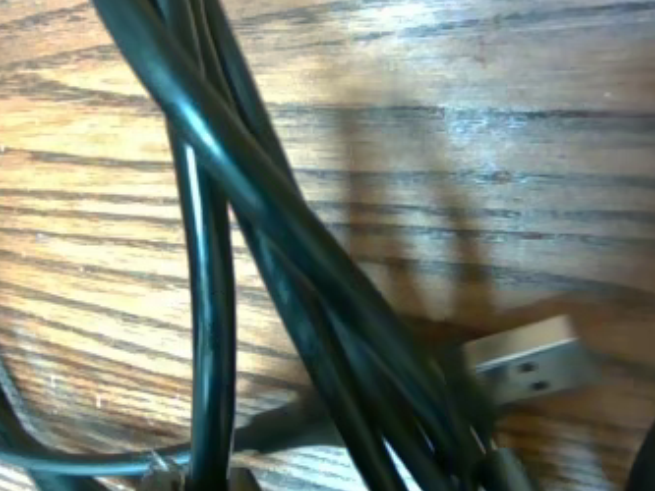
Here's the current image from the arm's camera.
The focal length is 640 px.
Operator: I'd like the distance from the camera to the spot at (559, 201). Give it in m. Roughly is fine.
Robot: Roughly 0.09 m
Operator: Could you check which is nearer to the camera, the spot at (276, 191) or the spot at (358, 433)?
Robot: The spot at (276, 191)
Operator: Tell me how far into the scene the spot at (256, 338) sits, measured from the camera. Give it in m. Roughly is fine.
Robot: Roughly 0.11 m
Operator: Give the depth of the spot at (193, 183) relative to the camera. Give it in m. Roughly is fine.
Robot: Roughly 0.07 m
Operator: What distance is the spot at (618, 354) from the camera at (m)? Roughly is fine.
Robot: Roughly 0.09 m
